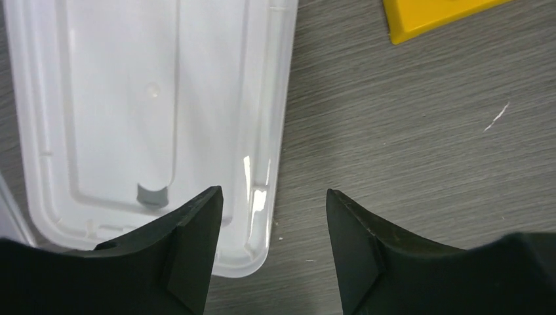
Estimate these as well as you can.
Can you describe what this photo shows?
A large white plastic tray-like item lies on a grey wood-grain surface, with part of a yellow object at the top right and two black gripper fingers at the bottom.
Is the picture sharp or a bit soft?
A bit soft
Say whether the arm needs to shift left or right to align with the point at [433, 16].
right
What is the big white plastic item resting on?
A grey wood-grain surface
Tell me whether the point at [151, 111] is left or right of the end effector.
left
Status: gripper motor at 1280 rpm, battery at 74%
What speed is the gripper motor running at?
1280 rpm
